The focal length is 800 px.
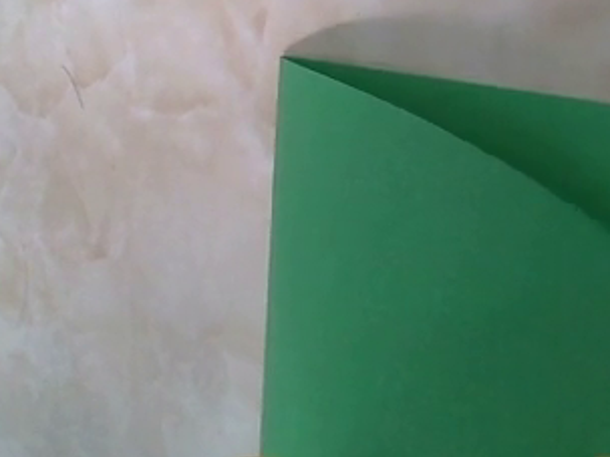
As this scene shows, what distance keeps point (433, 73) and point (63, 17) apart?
4.72 inches

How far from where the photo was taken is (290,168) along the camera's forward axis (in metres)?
0.151

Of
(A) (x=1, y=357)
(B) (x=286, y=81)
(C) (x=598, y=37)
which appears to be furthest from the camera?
(A) (x=1, y=357)

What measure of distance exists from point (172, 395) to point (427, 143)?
109 millimetres

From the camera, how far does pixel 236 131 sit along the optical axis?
165 mm

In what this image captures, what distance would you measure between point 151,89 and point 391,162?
0.251 feet

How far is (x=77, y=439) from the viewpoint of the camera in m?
0.247

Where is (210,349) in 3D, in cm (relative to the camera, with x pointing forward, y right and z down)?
(18.7, -2.1, 2.7)

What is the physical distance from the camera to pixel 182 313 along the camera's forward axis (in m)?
0.193

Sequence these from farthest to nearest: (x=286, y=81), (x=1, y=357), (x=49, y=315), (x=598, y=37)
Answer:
(x=1, y=357), (x=49, y=315), (x=286, y=81), (x=598, y=37)

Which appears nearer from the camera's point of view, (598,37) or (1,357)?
(598,37)

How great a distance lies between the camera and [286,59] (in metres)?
0.147

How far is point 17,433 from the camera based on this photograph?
0.280m

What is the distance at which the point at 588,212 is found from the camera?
10.9 cm

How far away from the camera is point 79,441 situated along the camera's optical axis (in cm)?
24.6

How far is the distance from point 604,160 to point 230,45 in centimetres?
8.4

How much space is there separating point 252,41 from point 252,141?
2.0cm

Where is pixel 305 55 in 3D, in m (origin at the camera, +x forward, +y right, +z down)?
(0.146, 0.000, -0.032)

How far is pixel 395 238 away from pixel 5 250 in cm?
16.4

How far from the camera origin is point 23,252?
9.89 inches

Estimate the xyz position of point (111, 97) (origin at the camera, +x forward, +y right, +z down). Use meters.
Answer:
(0.198, -0.045, -0.032)

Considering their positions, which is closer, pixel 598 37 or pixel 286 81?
pixel 598 37

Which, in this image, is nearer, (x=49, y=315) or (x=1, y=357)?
(x=49, y=315)
